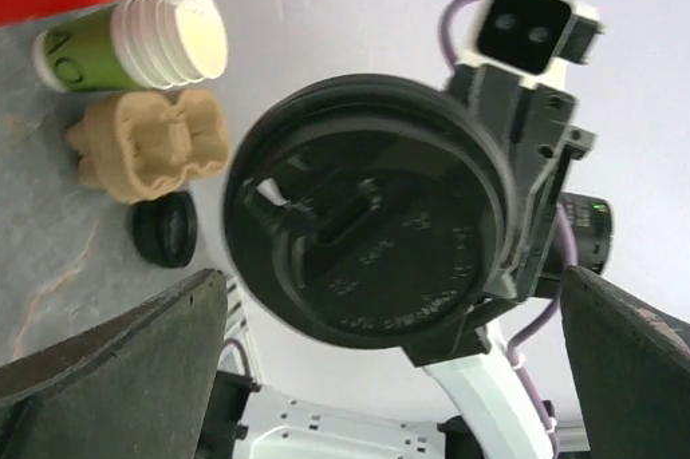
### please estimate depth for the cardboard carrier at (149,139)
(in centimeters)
about 61.5 cm

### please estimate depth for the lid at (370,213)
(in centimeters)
about 16.5 cm

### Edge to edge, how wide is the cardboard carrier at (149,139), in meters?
about 0.104 m

